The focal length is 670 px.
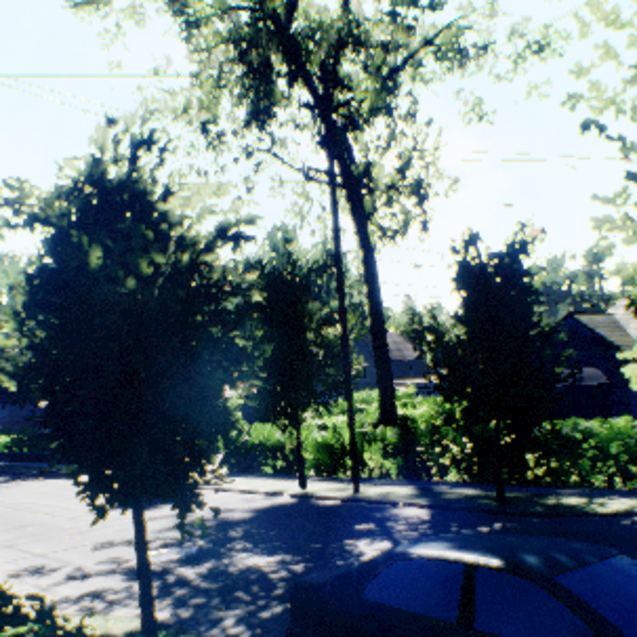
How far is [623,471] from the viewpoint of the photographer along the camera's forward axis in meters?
16.1

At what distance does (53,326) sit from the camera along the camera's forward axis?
7.17 meters

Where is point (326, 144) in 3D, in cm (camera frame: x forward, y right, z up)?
(1999, 20, 466)

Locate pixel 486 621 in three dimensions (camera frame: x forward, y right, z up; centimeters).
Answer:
(476, 127, -227)

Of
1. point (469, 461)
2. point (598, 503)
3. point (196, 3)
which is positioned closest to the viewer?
point (598, 503)

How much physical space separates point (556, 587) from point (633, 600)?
0.57 meters

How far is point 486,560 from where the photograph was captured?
5.05m

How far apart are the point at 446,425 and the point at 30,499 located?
51.8ft

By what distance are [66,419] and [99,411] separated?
750mm

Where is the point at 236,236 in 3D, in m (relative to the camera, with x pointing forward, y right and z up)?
(8.82, -1.05, 0.97)

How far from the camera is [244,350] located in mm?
7510

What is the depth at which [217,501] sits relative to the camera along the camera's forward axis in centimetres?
2035

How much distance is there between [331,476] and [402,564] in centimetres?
1844

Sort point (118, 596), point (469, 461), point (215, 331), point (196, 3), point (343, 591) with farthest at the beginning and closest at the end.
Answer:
1. point (196, 3)
2. point (469, 461)
3. point (118, 596)
4. point (215, 331)
5. point (343, 591)

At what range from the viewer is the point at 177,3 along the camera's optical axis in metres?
26.8

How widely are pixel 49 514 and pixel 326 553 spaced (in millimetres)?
11964

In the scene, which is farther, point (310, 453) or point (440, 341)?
point (310, 453)

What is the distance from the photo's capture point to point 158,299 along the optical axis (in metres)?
7.22

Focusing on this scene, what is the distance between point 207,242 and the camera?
345 inches

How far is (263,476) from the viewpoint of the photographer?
25.4 metres

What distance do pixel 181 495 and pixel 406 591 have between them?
166 inches

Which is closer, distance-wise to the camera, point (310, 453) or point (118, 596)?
point (118, 596)

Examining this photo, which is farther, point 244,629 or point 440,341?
point 440,341
